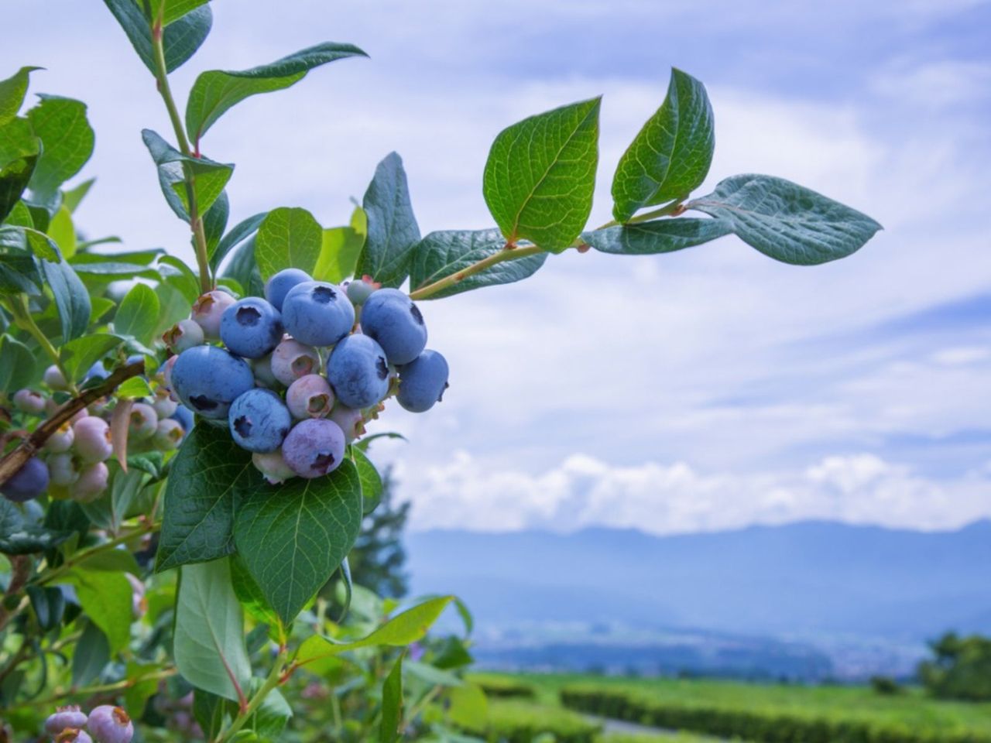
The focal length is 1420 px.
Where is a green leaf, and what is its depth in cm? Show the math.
Position in the image: (788, 220)
Edge pixels: (690, 202), (867, 240)
Size in the image = √((867 - 690)² + (240 - 202)²) = 181 px
Physical size ≈ 3.9 cm
Distance = focal length · physical size / size in the image = 1420 · 3.9 / 181 = 30.6 cm
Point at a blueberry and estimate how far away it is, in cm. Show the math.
Position in the image: (210, 379)
Edge pixels: (172, 375), (254, 385)
Size in the image = √((254 - 172)² + (385 - 375)²) = 83 px
Physical size ≈ 1.6 cm
Distance = focal length · physical size / size in the image = 1420 · 1.6 / 83 = 27.4 cm
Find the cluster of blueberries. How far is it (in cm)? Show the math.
Position in the image: (303, 368)
Edge pixels: (166, 378), (443, 357)
Size in the image = √((443 - 166)² + (378 - 357)²) = 278 px
Physical size ≈ 5.6 cm
Distance = focal length · physical size / size in the image = 1420 · 5.6 / 278 = 28.6 cm
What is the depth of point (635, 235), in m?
0.310
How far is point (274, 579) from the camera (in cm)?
28.2
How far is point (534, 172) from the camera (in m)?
0.304
